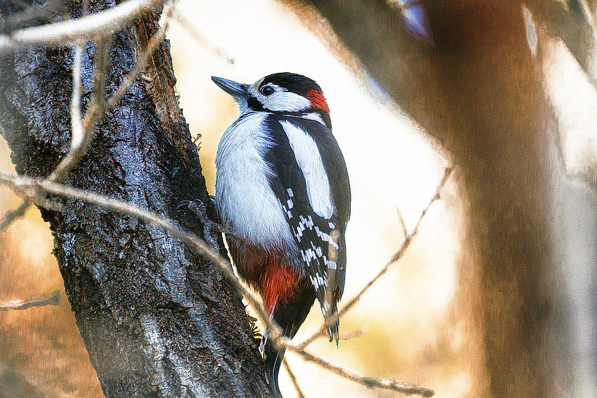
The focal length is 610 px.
Q: How far back from the lens is the thin twig @ [383, 269]? Roughly is fine.
A: about 322 mm
